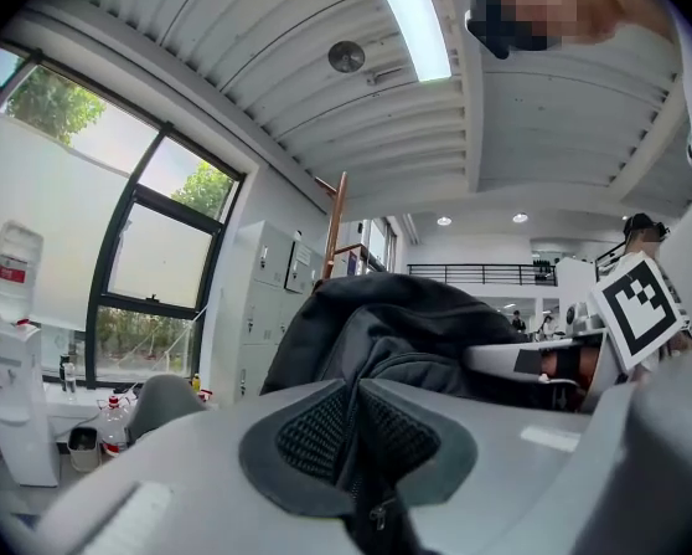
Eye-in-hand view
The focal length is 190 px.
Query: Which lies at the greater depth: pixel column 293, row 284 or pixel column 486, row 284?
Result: pixel column 486, row 284
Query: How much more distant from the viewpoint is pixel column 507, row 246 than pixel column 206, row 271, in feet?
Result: 13.8 feet
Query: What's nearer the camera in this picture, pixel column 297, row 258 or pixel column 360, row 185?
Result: pixel column 297, row 258
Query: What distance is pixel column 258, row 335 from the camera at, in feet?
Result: 4.2 feet
